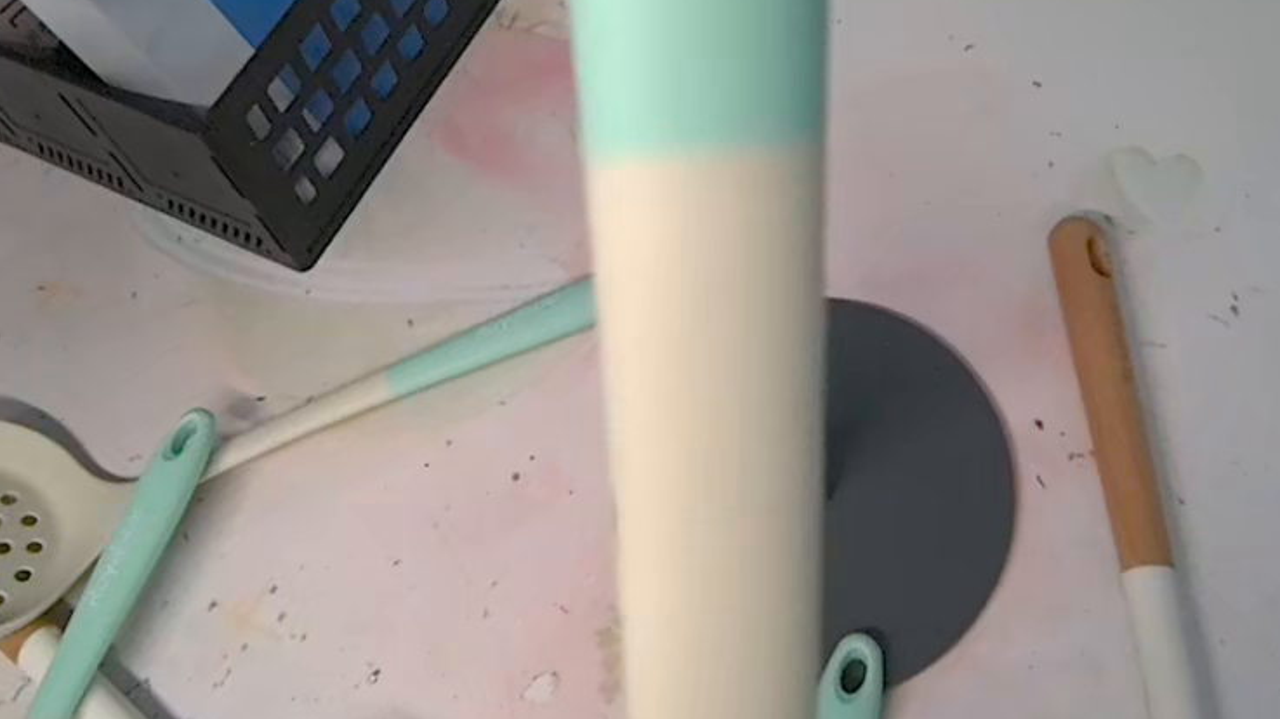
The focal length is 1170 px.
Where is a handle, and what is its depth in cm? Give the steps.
Pixel: (1081, 244)
Opposite edges: (1074, 216), (1145, 567)
Apparent size = sqrt((1145 - 1074)^2 + (567 - 216)^2) = 358 px
True size ≈ 12.1 cm
Depth = focal length * true size / apparent size = 1170 * 12.1 / 358 = 39.5 cm
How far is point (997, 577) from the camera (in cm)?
39.2
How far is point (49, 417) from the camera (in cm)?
48.3
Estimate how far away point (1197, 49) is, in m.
0.498
